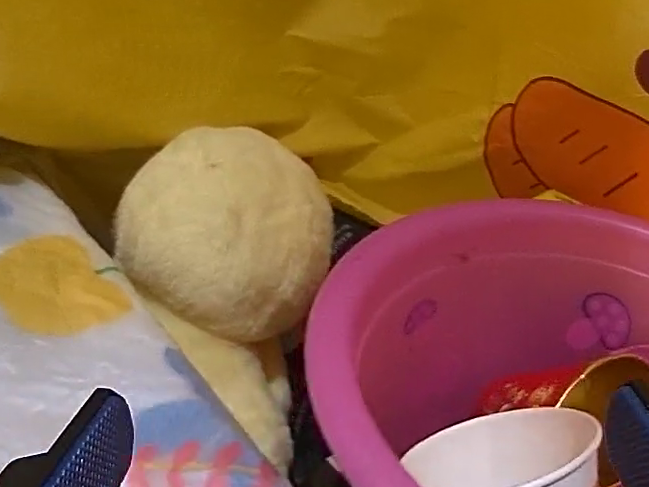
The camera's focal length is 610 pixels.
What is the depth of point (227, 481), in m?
0.217
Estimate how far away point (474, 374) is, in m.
0.333
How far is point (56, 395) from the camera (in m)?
0.229
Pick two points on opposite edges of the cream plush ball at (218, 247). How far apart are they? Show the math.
Physical size: about 12.2 cm
Edges: (176, 312), (283, 148)
Apparent size = sqrt((283 - 176)^2 + (312 - 148)^2) = 196 px
